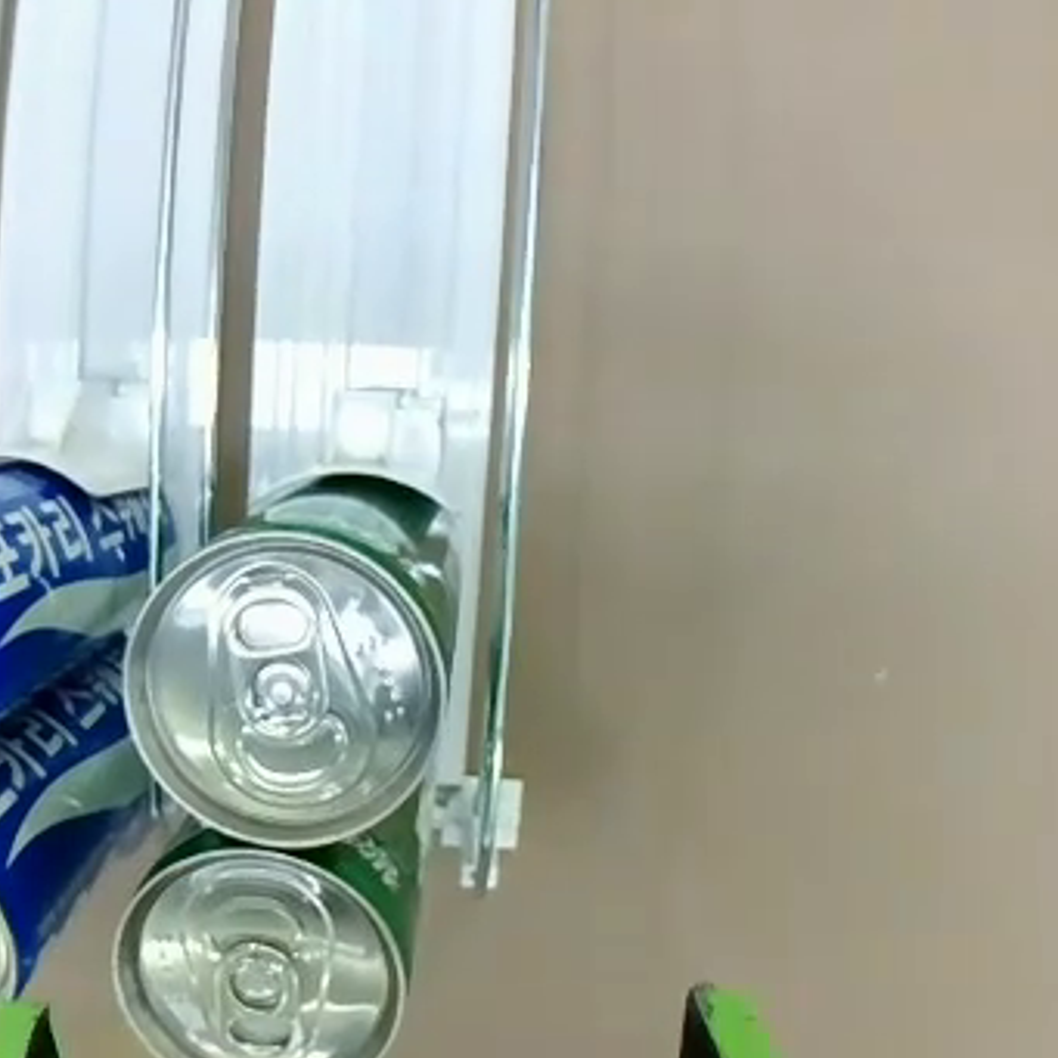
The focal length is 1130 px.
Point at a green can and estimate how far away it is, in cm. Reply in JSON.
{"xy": [262, 960], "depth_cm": 18.5}
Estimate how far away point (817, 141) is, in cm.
27.0
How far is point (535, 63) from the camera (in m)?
0.270
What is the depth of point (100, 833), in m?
0.240
